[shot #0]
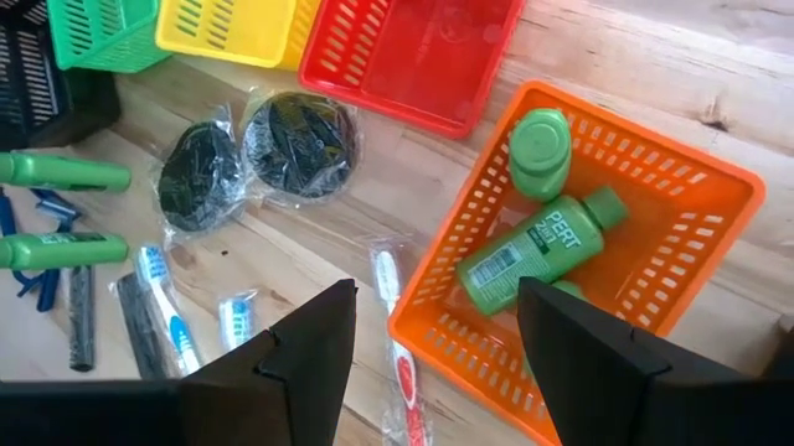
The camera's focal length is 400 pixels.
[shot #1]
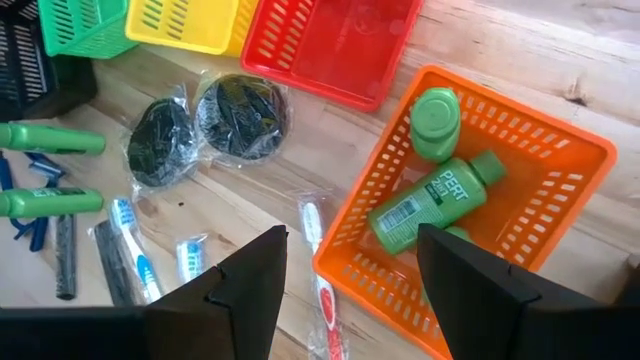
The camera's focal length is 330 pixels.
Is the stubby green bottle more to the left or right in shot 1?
left
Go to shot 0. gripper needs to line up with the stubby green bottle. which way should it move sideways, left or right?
left
